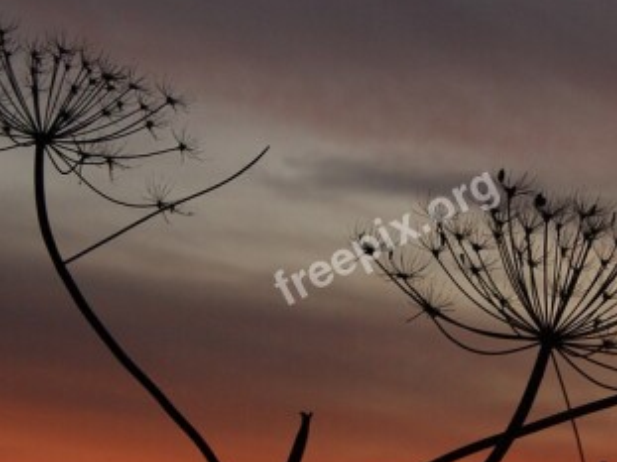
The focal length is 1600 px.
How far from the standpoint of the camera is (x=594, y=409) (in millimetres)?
10989

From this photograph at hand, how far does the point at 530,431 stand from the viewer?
1109cm

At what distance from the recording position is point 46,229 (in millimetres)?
11628

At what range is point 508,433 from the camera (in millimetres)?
10980
